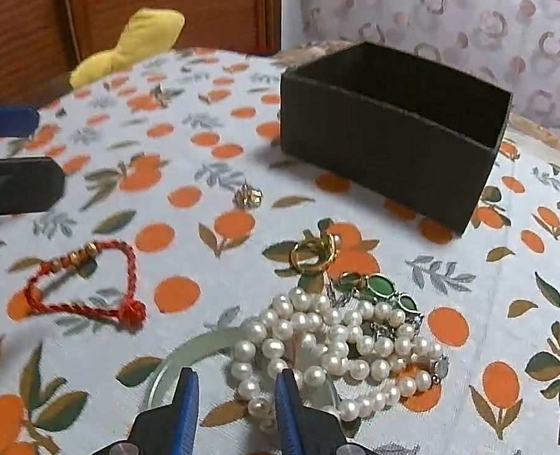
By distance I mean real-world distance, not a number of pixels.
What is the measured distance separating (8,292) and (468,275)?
0.240 meters

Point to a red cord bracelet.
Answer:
(88, 282)

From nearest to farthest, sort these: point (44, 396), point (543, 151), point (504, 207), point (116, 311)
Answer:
point (44, 396)
point (116, 311)
point (504, 207)
point (543, 151)

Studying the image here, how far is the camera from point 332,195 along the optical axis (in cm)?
21.9

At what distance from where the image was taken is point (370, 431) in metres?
0.121

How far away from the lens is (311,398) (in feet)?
0.416

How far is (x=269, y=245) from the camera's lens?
0.187m

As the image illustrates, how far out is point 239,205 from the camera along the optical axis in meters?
0.210

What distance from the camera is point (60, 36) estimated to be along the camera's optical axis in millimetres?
706

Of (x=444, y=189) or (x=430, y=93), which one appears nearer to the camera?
(x=444, y=189)

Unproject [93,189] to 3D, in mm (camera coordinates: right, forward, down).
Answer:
(-117, 222, -28)

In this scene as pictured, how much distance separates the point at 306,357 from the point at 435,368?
54 millimetres

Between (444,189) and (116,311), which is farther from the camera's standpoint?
(444,189)

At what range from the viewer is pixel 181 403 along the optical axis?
0.091 metres

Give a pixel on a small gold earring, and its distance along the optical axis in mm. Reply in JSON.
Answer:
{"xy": [248, 194], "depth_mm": 214}

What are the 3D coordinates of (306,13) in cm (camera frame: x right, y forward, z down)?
(19.6, 206.9, -132.5)

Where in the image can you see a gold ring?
[310,255]

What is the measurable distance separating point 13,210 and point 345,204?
16.6 centimetres

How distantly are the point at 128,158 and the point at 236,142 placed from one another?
76 millimetres

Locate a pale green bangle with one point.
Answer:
(178, 366)

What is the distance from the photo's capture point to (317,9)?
202.1 cm
